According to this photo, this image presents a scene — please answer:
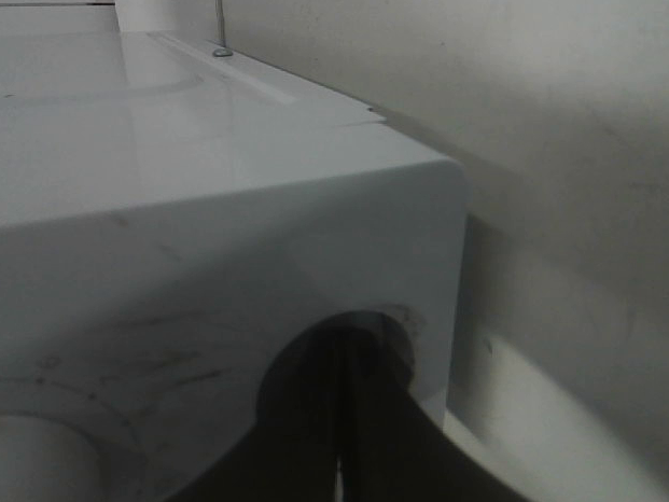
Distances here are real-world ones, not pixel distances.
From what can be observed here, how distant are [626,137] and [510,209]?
33 mm

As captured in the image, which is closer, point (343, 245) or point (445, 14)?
point (343, 245)

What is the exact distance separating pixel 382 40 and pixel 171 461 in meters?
0.124

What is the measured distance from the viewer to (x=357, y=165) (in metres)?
0.097

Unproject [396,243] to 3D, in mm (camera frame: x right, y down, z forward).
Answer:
(12, -1, 102)

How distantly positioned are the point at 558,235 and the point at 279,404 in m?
0.066

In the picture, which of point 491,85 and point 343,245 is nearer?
point 343,245

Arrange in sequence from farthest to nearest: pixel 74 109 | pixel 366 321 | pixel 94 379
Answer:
1. pixel 74 109
2. pixel 366 321
3. pixel 94 379

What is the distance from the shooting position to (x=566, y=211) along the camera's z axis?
0.355ft

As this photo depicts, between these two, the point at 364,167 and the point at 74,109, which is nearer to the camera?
the point at 364,167

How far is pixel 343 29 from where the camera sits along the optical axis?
178 mm

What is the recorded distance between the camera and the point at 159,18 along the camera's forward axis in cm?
45.6

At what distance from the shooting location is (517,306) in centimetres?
12.7

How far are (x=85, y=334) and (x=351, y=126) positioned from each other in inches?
2.77

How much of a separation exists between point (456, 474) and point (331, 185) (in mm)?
48

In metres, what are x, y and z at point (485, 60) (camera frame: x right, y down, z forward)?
(0.034, -0.043, 0.121)

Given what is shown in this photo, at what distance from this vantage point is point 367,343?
10.8cm

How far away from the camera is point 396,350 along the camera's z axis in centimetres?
11.3

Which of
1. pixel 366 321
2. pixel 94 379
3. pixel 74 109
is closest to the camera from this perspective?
pixel 94 379

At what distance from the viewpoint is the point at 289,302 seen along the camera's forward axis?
0.096 metres

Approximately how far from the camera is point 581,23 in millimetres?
97

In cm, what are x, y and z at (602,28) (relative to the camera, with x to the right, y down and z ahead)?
(4.7, -3.9, 9.4)

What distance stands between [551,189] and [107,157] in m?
0.086
